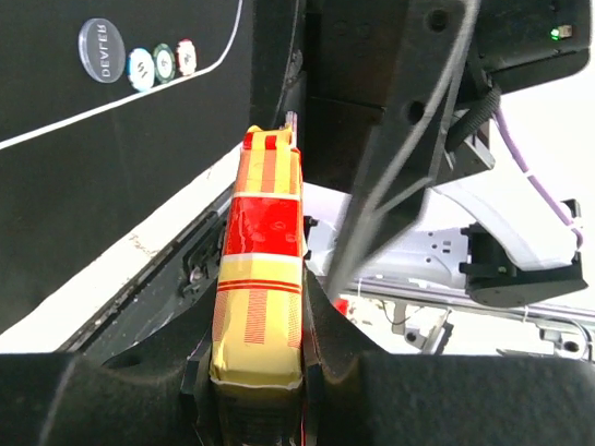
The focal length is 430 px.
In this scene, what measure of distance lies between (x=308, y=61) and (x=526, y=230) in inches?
11.19

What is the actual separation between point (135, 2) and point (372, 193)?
342mm

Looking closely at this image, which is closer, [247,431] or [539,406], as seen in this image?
[539,406]

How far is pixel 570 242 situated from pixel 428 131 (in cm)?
30.2

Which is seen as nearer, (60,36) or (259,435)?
(259,435)

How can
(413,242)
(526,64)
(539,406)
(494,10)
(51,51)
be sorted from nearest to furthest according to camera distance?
(539,406), (494,10), (526,64), (51,51), (413,242)

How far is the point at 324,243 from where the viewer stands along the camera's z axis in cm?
55.4

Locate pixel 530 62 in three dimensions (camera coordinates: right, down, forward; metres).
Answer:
(0.128, -0.088, 0.236)

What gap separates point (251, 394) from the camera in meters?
0.080

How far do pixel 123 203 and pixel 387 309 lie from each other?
76.4 cm

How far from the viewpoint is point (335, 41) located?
18.5 cm

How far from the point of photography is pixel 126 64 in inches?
15.23

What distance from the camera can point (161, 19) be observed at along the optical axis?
430 mm

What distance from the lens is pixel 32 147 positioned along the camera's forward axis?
29.9 centimetres

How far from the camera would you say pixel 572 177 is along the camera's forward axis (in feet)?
2.295

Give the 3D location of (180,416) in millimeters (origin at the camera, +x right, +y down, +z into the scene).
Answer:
(-15, 25, 55)

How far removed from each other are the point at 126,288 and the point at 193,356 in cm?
39.0

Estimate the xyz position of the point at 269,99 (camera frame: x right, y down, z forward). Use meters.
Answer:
(-0.012, -0.051, 0.178)

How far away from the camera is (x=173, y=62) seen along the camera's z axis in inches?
18.00

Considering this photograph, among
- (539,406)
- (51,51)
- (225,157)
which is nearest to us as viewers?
(539,406)

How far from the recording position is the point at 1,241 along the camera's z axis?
0.284 meters

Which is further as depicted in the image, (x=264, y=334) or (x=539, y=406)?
(x=264, y=334)

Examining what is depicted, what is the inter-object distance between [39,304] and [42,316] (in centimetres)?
1.0
